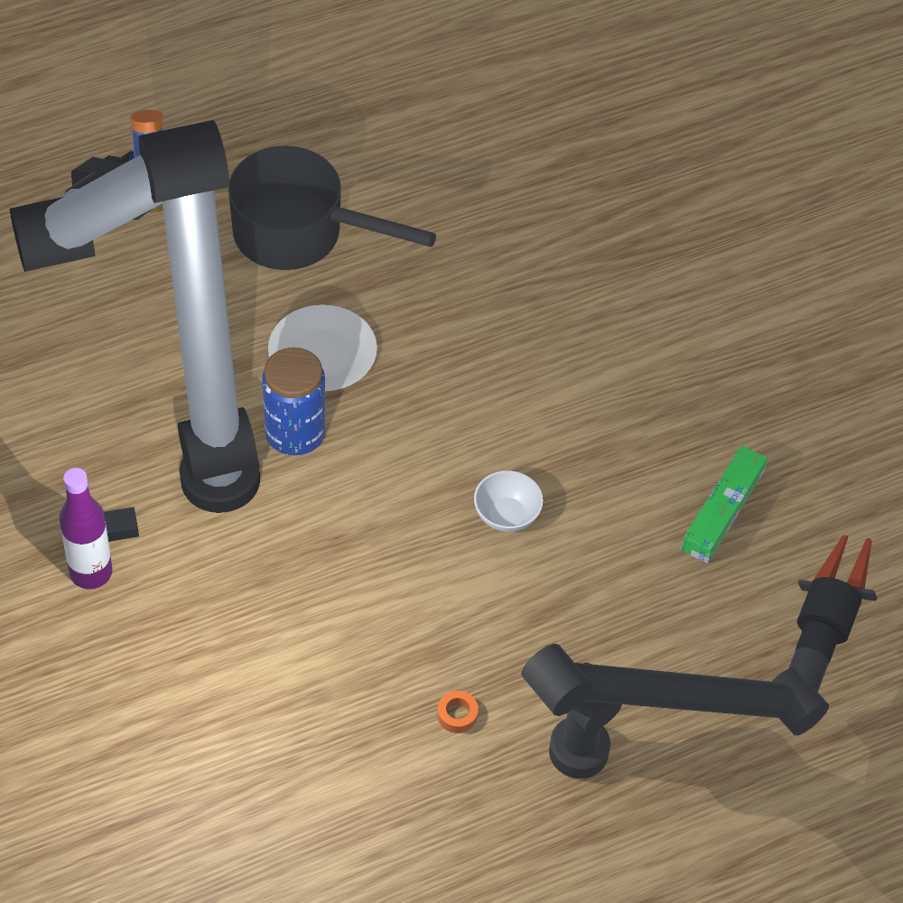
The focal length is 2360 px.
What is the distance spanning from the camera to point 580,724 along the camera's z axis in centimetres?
300.9

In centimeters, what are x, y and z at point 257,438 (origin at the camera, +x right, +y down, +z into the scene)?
(-28.0, -1.9, 341.5)

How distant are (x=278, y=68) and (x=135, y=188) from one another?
95.2cm

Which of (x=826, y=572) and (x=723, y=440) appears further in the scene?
(x=723, y=440)

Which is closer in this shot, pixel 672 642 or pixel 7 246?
pixel 672 642

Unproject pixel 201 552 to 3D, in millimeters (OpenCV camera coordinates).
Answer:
(-349, 141, 3301)

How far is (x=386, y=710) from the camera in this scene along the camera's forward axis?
10.396 feet

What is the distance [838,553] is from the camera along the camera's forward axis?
3.206m

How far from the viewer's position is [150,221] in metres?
3.640

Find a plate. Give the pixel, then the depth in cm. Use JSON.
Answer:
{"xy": [329, 341], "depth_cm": 351.5}

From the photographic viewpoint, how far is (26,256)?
305.3cm

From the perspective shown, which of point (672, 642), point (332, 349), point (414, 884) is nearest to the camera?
point (414, 884)

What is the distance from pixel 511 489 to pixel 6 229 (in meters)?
0.900

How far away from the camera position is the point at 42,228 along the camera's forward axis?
10.004 ft

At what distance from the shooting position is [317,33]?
388.3 cm

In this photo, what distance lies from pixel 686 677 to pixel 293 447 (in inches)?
28.13

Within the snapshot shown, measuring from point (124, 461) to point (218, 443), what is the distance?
0.667 ft

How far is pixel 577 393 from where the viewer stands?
348.3 cm

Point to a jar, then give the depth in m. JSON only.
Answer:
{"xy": [293, 401], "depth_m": 3.288}
